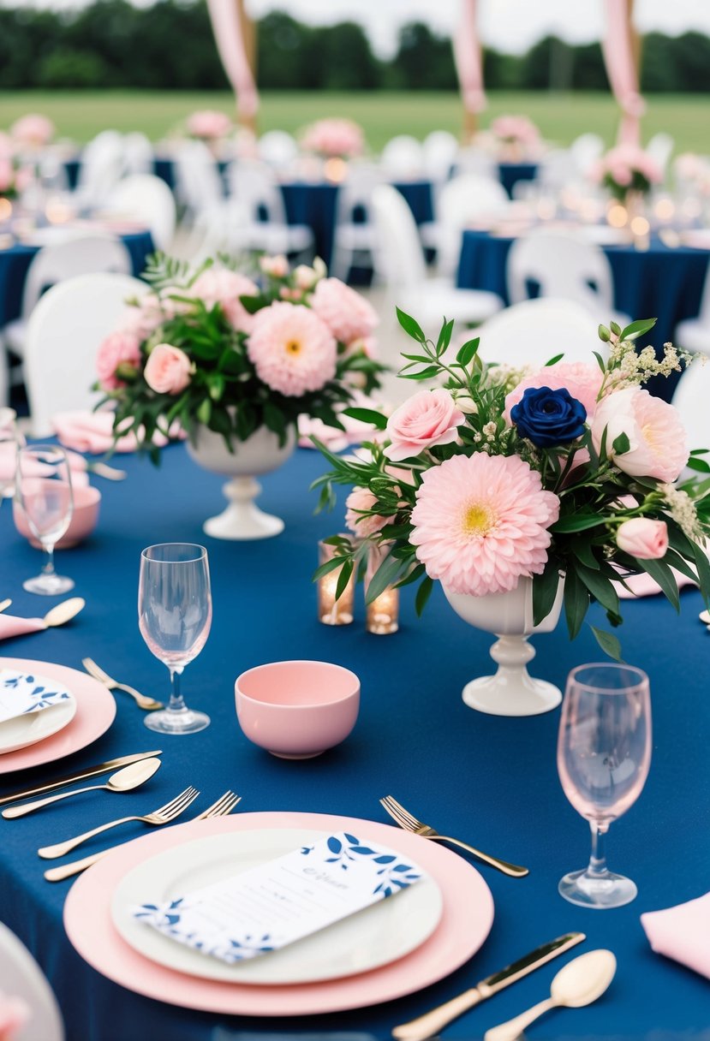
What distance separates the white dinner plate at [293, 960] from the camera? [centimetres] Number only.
136.3
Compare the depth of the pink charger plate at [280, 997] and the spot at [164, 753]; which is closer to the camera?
pink charger plate at [280, 997]
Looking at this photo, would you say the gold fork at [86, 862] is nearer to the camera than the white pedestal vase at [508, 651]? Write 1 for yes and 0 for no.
1
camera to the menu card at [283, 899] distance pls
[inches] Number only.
56.3
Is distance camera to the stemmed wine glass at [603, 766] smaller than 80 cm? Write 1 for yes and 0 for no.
0
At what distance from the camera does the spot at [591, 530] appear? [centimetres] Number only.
169.8
